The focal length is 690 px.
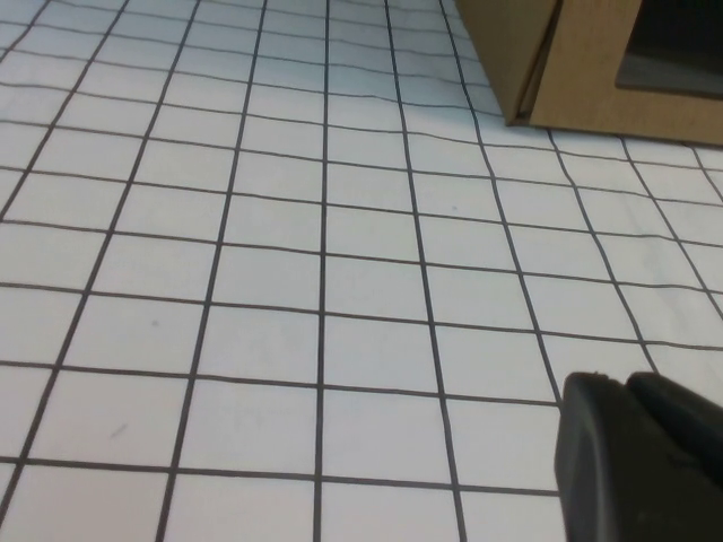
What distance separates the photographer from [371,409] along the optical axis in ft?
0.833

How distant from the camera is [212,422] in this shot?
0.787 ft

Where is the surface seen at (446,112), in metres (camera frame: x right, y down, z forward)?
(0.053, -0.105, 0.435)

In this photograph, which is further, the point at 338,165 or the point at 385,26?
the point at 385,26

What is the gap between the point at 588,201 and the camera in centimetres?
38.2

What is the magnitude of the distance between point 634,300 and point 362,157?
16.0 cm

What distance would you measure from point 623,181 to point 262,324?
24.2cm

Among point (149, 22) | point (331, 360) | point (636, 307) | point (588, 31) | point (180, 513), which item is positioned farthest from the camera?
point (149, 22)

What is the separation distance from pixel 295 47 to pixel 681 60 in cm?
24.4

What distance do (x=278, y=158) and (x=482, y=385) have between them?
0.561 ft

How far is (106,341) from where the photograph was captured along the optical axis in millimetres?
260

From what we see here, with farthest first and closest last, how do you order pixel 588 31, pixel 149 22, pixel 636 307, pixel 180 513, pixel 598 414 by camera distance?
pixel 149 22 → pixel 588 31 → pixel 636 307 → pixel 180 513 → pixel 598 414

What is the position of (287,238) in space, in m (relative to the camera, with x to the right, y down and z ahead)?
(-0.035, -0.018, 0.320)

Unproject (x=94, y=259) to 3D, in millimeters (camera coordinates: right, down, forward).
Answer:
(-113, -8, 291)

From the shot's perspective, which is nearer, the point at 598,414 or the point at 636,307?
the point at 598,414

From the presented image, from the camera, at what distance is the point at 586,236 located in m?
0.357

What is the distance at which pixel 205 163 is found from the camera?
35.5cm

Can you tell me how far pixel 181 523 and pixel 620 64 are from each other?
1.131 feet

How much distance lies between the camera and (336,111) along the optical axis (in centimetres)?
41.5

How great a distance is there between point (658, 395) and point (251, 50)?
1.344ft

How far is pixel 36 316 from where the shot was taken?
0.264 m

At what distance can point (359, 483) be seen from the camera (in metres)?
0.231

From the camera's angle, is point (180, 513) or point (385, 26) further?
point (385, 26)
